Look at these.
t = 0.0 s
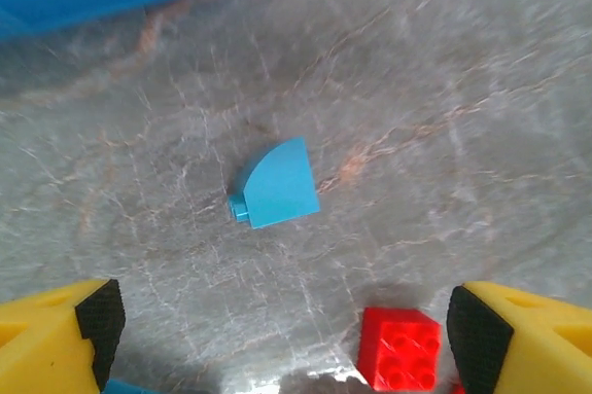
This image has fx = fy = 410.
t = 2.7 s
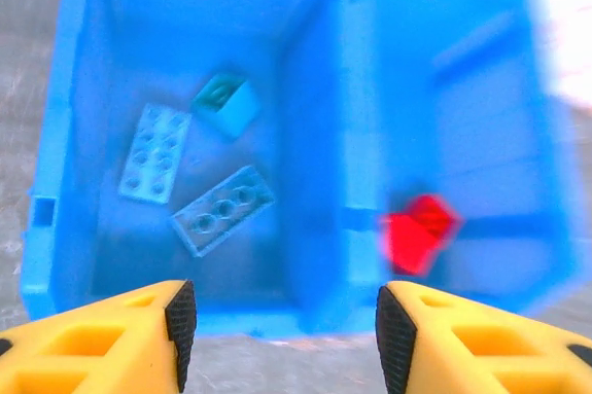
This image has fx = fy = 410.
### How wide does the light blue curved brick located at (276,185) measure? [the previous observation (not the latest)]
2.8 cm

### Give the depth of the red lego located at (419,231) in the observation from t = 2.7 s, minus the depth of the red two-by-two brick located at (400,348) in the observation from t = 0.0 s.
12.3 cm

